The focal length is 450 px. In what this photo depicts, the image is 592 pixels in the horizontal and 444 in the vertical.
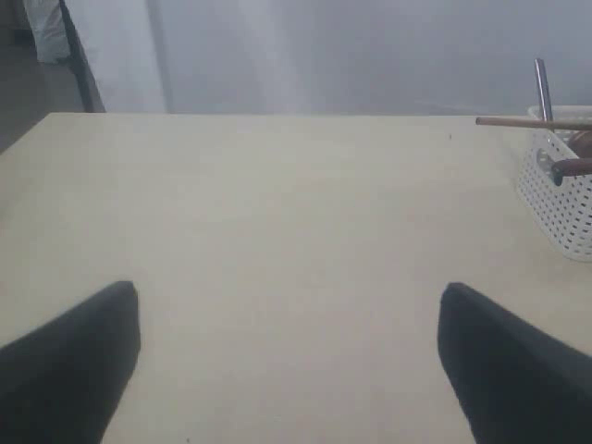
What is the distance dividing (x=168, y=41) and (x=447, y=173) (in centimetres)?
56.5

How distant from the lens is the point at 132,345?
114 millimetres

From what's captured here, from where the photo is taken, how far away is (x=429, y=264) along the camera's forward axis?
1.371ft

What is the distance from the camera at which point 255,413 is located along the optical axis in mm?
296

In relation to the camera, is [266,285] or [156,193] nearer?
[266,285]

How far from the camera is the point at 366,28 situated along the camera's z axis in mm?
825

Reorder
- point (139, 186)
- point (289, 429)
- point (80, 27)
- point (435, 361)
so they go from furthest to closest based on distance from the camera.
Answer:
1. point (80, 27)
2. point (139, 186)
3. point (435, 361)
4. point (289, 429)

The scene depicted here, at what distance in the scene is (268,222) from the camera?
0.473 metres

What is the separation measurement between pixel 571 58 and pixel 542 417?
37.90 inches

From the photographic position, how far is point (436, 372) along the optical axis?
32.2cm

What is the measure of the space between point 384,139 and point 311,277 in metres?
0.309

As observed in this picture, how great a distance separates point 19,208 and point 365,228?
0.364 meters

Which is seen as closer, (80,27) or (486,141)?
(486,141)

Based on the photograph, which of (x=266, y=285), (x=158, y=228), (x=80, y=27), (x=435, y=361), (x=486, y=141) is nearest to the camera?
(x=435, y=361)

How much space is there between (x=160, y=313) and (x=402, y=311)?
195 millimetres

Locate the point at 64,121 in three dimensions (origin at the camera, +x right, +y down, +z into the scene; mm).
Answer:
(-343, -119, 685)

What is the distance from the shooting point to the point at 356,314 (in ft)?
1.206

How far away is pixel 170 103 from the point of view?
0.905 m

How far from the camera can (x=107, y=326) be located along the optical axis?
0.100 meters

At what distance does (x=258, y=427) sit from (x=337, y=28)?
0.710 m

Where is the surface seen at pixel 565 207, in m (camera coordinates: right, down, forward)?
(0.245, 0.005, 0.417)

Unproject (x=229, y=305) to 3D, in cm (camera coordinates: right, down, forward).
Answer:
(-5.3, 8.5, 37.4)
